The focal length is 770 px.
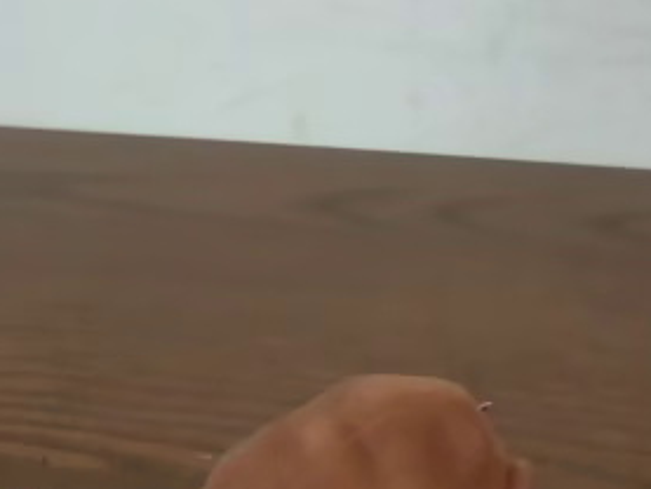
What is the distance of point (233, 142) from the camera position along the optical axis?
0.617 metres

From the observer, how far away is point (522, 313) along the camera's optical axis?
42.1 cm

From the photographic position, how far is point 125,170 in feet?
1.876

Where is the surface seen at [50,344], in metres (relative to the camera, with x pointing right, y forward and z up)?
(-0.136, 0.395, -0.050)

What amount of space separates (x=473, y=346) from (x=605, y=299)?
0.317ft

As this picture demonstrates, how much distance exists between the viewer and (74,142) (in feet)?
2.006

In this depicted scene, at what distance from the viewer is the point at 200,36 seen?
57.7 centimetres

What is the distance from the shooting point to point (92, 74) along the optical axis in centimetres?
60.4

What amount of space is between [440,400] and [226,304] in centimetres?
20.8

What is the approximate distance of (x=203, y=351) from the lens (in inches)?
15.36

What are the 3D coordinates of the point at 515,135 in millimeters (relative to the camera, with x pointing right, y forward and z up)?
(148, 582, 84)

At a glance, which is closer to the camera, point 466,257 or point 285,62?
point 466,257

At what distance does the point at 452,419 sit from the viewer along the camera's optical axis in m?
0.234

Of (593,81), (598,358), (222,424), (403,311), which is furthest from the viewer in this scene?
(593,81)

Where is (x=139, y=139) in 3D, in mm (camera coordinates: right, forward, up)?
(-143, 619, 81)

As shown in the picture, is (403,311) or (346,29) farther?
(346,29)

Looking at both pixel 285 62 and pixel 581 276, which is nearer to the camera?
pixel 581 276

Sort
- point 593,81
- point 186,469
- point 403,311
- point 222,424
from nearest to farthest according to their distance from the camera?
point 186,469, point 222,424, point 403,311, point 593,81

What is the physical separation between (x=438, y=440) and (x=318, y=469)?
3.8cm

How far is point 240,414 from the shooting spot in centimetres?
35.1

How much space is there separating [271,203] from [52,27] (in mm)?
220

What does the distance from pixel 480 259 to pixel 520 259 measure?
1.01 inches

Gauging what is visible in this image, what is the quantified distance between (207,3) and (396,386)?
403 mm
